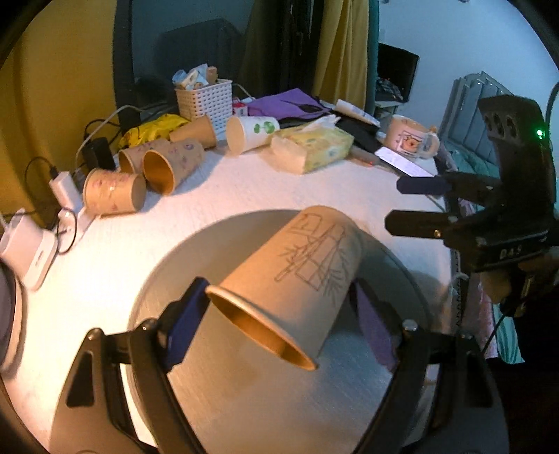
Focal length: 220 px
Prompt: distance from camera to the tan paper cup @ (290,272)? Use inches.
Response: Depth: 3.5 in.

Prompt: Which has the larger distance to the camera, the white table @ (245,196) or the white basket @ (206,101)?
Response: That's the white basket.

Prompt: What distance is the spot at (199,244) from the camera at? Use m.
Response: About 0.229 m.

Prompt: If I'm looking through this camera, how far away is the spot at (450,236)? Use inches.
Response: I'd say 3.8 in.

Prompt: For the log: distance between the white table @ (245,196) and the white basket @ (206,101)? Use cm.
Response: Just about 23.5 cm.

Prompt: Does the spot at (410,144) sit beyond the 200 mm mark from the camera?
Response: Yes.

